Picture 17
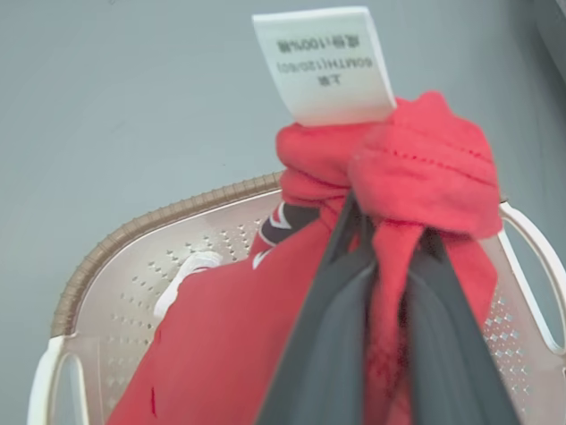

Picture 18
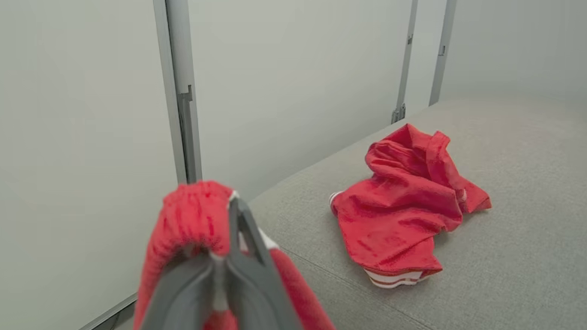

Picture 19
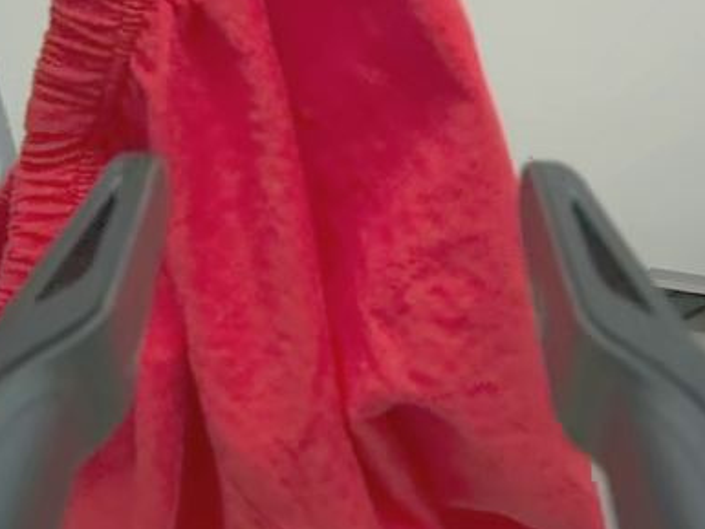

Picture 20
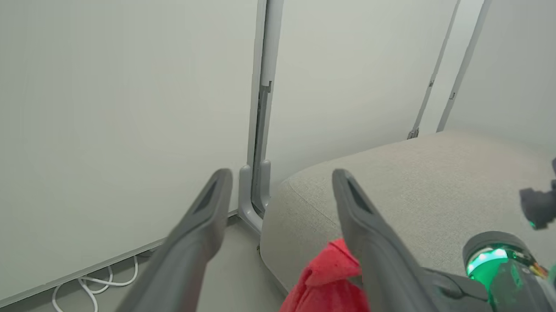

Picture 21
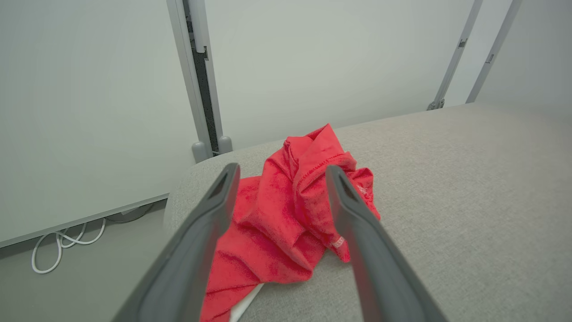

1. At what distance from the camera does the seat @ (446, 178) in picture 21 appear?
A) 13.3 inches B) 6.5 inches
A
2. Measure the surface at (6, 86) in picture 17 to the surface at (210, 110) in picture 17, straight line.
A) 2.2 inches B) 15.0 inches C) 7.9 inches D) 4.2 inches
C
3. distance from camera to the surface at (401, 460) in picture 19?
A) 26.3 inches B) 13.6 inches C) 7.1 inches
C
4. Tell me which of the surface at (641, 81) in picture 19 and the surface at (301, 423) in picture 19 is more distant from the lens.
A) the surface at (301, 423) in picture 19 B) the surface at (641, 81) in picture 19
B
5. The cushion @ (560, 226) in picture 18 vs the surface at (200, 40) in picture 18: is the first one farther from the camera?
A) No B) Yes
A
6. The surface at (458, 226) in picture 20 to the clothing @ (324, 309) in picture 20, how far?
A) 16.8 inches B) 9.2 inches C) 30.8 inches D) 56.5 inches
A
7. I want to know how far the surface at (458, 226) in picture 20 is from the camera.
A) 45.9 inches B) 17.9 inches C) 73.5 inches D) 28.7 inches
B
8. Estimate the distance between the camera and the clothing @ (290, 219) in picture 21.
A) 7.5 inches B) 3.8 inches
A
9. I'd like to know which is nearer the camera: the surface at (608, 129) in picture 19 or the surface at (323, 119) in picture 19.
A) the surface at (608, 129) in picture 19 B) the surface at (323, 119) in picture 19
B
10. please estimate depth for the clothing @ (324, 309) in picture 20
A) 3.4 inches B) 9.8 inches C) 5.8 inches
C
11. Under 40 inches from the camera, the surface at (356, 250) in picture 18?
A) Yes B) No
A
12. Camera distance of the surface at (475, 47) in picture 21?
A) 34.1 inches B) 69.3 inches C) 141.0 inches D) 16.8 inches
A
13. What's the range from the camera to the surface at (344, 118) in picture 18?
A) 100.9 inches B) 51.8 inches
B
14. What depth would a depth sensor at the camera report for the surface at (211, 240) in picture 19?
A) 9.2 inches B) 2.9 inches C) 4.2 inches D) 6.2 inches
D
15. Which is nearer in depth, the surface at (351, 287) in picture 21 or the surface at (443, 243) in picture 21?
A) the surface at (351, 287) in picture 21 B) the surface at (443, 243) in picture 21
A
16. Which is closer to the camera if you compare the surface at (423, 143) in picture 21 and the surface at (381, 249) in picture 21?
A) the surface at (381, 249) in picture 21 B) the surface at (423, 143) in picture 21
A
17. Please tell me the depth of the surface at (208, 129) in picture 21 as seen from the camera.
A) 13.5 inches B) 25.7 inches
B
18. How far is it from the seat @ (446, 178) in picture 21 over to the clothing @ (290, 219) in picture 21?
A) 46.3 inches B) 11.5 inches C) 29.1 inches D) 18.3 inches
B
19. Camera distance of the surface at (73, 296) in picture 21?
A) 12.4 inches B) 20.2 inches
B
